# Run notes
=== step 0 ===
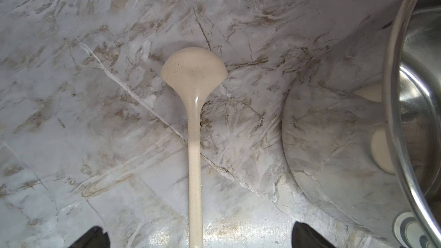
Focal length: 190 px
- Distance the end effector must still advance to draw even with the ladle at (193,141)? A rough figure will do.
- 6 inches
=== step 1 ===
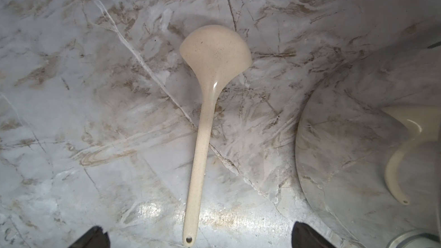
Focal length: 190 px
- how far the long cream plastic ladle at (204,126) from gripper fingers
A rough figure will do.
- 5 inches
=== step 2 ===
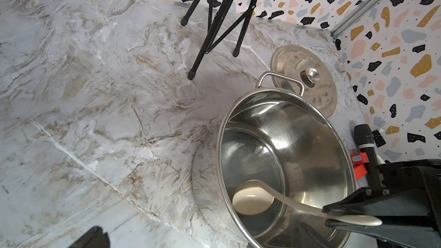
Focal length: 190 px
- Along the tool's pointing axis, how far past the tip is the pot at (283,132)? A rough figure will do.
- 13 inches
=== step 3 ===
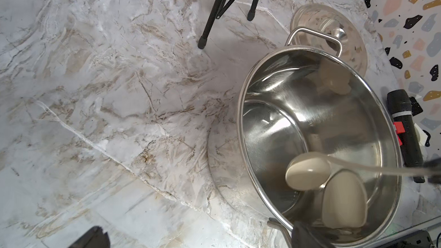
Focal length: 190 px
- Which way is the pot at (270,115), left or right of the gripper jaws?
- Right
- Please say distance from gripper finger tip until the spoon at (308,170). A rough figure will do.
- 10 inches
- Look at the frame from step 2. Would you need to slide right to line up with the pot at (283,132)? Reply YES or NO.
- YES
